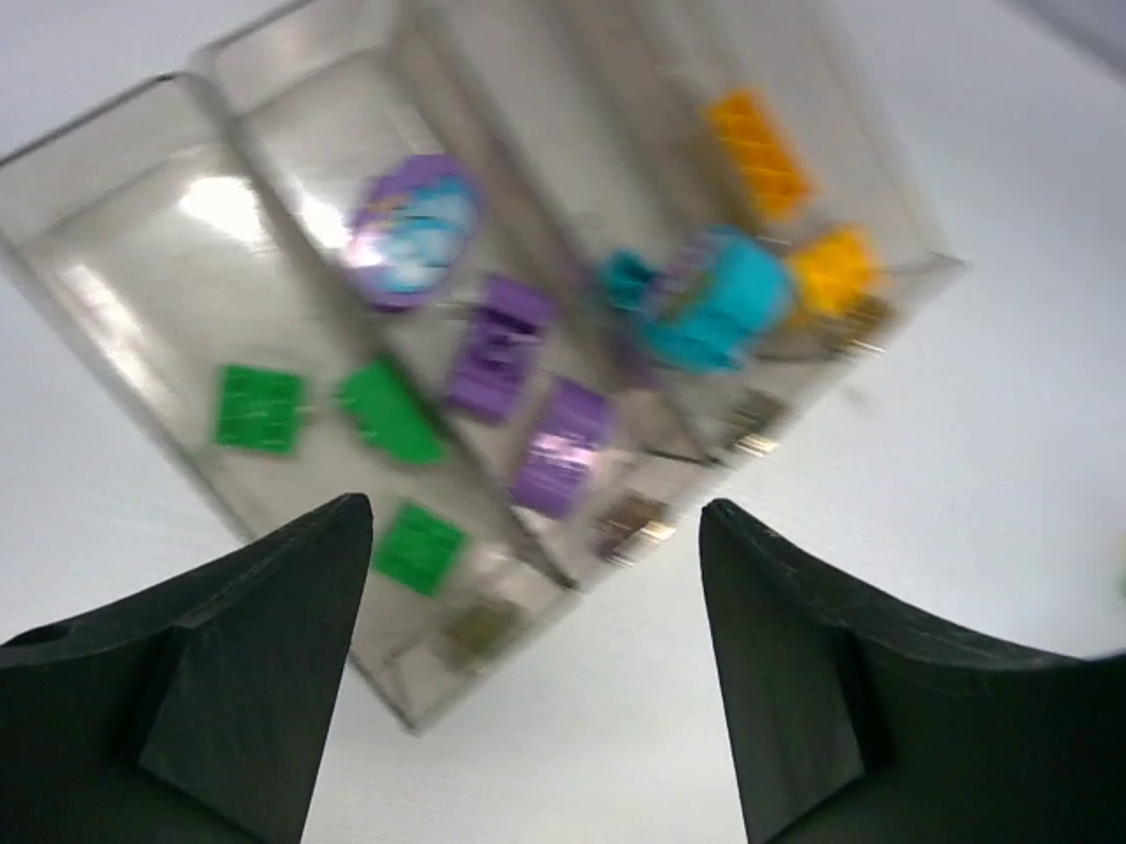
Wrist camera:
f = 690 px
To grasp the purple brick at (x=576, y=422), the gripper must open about 2.9 cm.
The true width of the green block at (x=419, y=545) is 3.1 cm.
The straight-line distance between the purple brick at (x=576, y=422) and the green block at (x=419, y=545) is 8.3 cm.
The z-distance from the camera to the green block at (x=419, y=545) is 28.1 cm.
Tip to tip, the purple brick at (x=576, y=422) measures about 5.7 cm.
